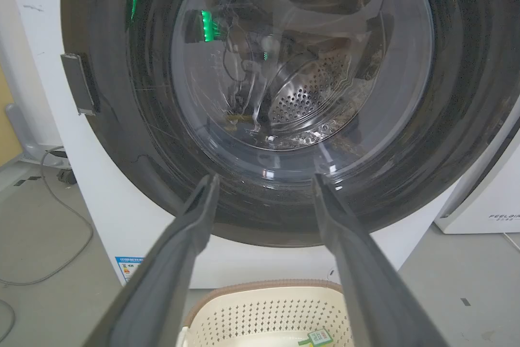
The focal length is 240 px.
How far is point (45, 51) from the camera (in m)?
0.241
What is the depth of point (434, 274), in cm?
62.3
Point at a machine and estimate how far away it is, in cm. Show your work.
Pixel: (266, 93)
Endpoints: (64, 143), (488, 143)
Span in the image = 488 − 64 = 424 px
Physical span ≈ 54.4 cm
Distance from the camera = focal length × physical span / span in the image = 240 × 54.4 / 424 = 30.8 cm
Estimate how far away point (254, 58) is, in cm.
29.2
